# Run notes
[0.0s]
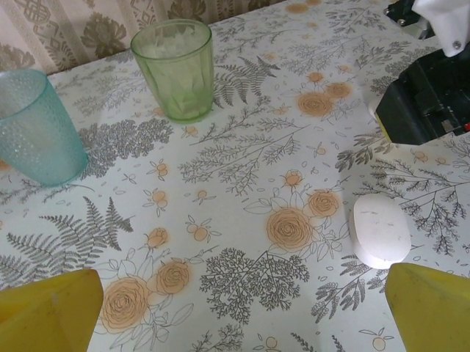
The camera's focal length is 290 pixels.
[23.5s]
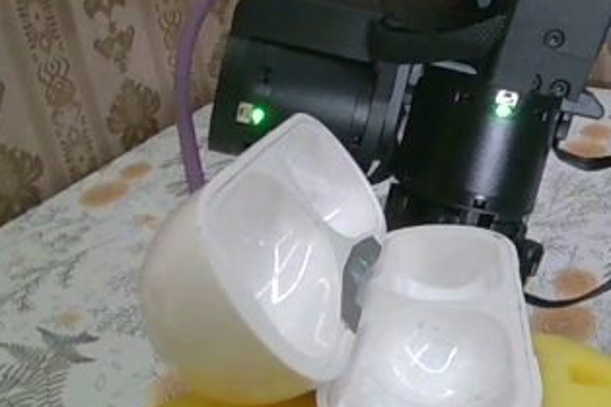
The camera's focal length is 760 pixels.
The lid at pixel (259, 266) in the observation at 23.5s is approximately 0.8 in in width.
